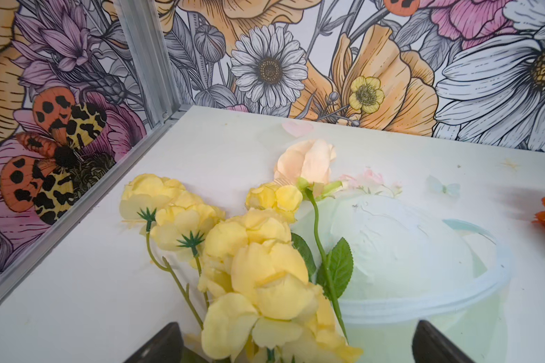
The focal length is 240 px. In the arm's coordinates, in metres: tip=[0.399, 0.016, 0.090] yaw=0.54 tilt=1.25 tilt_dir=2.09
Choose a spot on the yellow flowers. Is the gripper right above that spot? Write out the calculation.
Yellow flowers: at (262, 276)
Going straight down, the gripper lands at: (296, 355)
Gap right in the image ≈ -0.017 m
Gap up in the image ≈ 0.021 m
Image right, in the arm's axes = (cos(yaw), sin(yaw)) = (cos(0.54), sin(0.54)) = (0.858, 0.514)
Image up, in the arm's axes = (-sin(yaw), cos(yaw)) = (-0.514, 0.858)
Move = gap right × image right + gap up × image up = -0.017 × (0.858, 0.514) + 0.021 × (-0.514, 0.858) = (-0.025, 0.009) m
Goal = tip + move = (0.399, 0.016) + (-0.025, 0.009) = (0.374, 0.025) m
Length of the move = √((-0.025)² + 0.009²) = 0.027 m
Lined up (within 0.02 m)? 0.027 ≥ 0.02, so no
